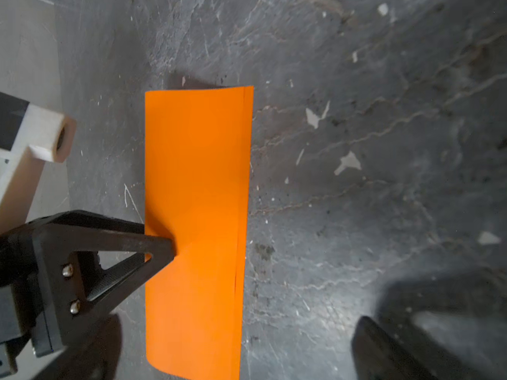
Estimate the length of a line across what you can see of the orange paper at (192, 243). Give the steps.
Physical span: about 19.5 cm
Edges: (187, 378), (199, 90)
Span in pixels = sqrt((199 - 187)^2 + (378 - 90)^2) = 288 px
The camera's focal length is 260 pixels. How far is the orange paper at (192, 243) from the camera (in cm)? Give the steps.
Distance = focal length * physical span / span in pixels = 260 * 19.5 / 288 = 17.6 cm
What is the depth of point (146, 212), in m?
0.194
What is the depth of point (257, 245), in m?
0.144
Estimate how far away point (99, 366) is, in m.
0.080
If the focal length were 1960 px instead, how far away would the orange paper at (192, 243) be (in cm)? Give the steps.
Distance = focal length * physical span / span in pixels = 1960 * 19.5 / 288 = 132.7 cm
